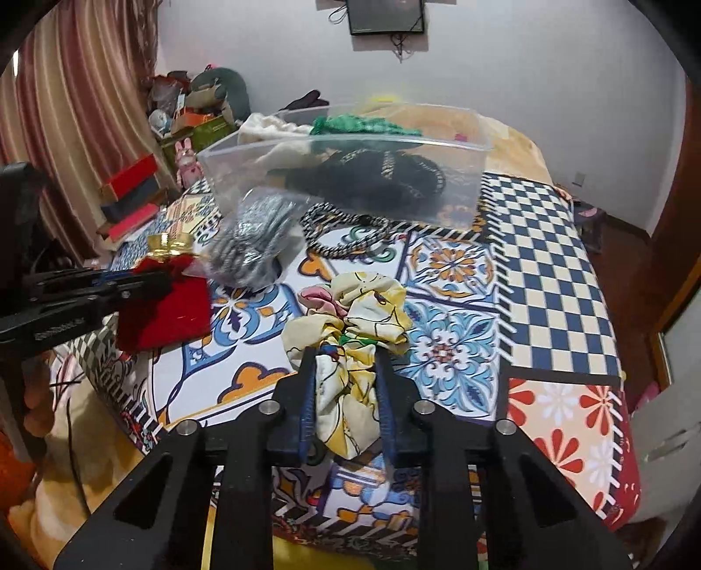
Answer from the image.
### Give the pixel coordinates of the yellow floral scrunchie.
354,324

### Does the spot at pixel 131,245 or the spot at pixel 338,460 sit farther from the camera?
The spot at pixel 131,245

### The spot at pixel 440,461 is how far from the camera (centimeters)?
5.4 cm

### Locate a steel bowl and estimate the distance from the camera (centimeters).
Not visible

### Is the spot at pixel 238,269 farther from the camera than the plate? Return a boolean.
Not found

